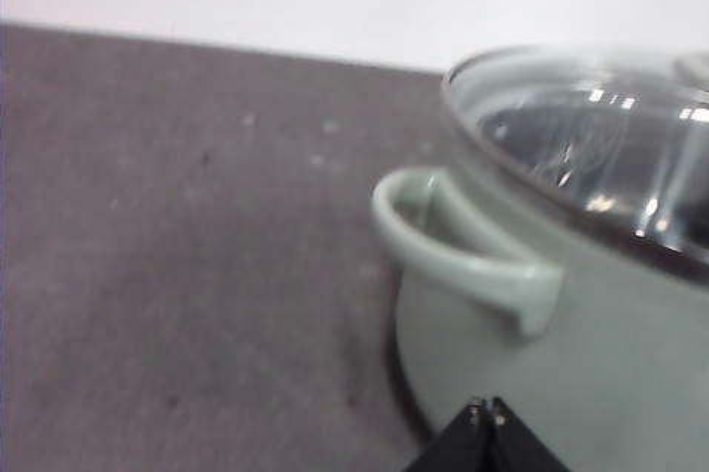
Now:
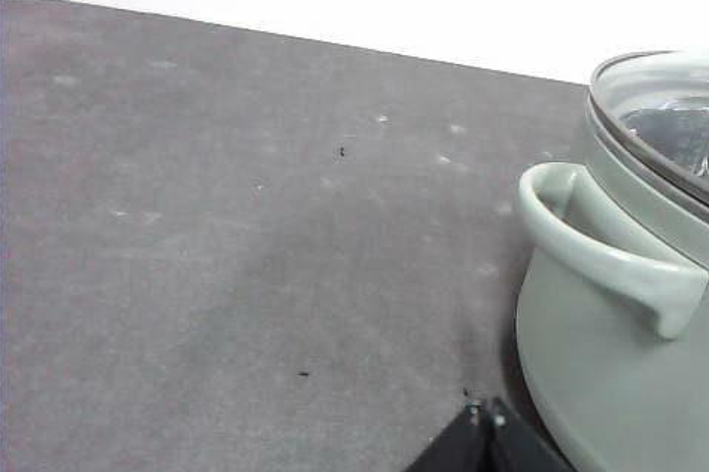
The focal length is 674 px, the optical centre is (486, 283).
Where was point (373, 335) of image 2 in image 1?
[248, 352]
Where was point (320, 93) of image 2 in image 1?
[180, 96]
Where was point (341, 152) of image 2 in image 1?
[205, 160]
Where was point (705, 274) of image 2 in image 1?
[560, 273]
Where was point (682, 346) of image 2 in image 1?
[546, 342]
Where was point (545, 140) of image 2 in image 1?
[426, 133]
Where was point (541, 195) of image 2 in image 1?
[398, 204]
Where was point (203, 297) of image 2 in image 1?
[55, 328]
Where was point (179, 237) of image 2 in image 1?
[24, 265]
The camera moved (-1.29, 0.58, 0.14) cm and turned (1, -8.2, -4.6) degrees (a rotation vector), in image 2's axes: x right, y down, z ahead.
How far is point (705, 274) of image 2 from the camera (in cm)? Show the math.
In image 1: (560, 273)
Lens distortion: small
With the camera's turn undone = (560, 273) rotated by (-1, 8.2, 4.6) degrees = (660, 295)
Shift in x = 660 - 705 = -45 px
Pixels from centre = 660 - 486 = 174 px
Depth = (focal length * move right - pixels from centre * move ahead) / shift = (674 * (-1.29) - 174 * 0.14) / (-45) = (-869.46 - 24.36) / (-45) = -893.82 / (-45) = 19.9 cm
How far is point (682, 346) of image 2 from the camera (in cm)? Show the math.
In image 1: (546, 342)
Lens distortion: small
With the camera's turn undone = (546, 342) rotated by (-1, 8.2, 4.6) degrees = (640, 364)
Shift in x = 640 - 682 = -42 px
Pixels from centre = 640 - 486 = 154 px
Depth = (focal length * move right - pixels from centre * move ahead) / shift = (674 * (-1.29) - 154 * 0.14) / (-42) = (-869.46 - 21.56) / (-42) = -891.02 / (-42) = 21.2 cm
